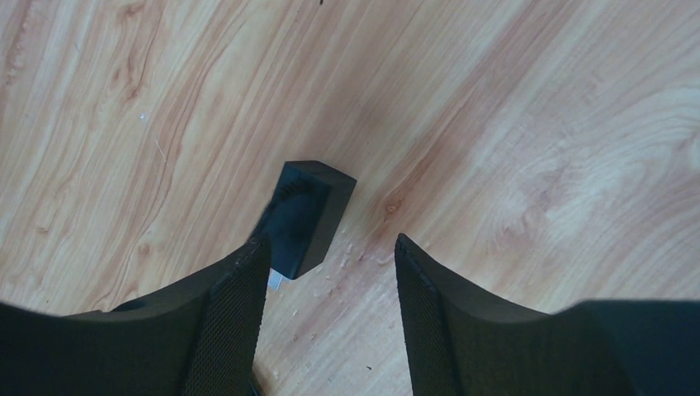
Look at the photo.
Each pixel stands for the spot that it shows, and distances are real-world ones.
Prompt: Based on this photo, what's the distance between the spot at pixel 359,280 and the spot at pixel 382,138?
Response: 77 mm.

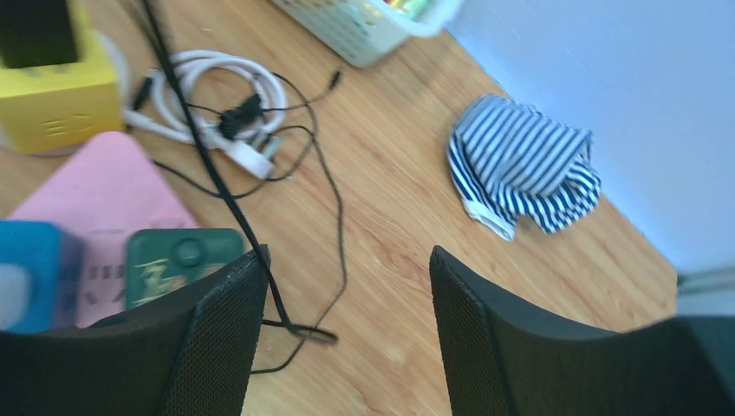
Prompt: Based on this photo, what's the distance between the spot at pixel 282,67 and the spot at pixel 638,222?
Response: 585 mm.

